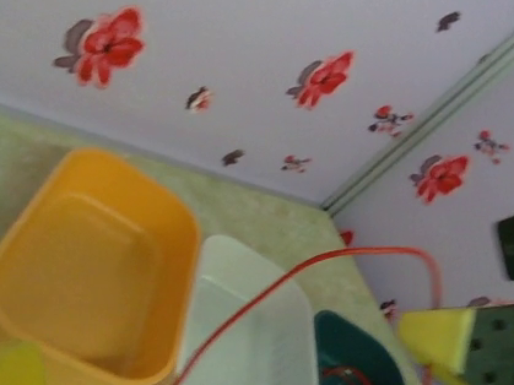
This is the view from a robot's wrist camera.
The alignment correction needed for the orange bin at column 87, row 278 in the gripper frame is 19.0 centimetres to the left and 23.5 centimetres down.
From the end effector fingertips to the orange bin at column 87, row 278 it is 42.1 centimetres.
